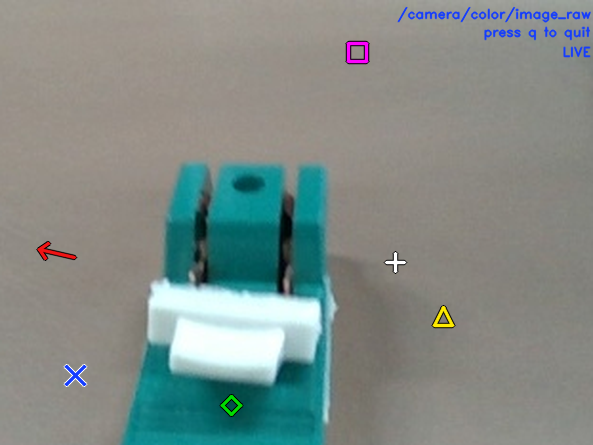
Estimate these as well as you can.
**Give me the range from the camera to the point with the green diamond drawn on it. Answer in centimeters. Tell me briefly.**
Estimated at 16.1 centimeters.

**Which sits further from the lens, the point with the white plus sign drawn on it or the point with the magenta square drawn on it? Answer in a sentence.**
That's the point with the magenta square drawn on it.

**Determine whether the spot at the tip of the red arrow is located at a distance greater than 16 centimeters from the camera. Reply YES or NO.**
YES

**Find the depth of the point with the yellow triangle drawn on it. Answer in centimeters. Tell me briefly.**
22.9 centimeters from the camera.

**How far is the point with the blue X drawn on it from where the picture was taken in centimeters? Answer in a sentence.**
It's about 20.6 centimeters away.

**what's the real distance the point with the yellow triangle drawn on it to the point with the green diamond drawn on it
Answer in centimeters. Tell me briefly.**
About 9.0 centimeters, straight-line.

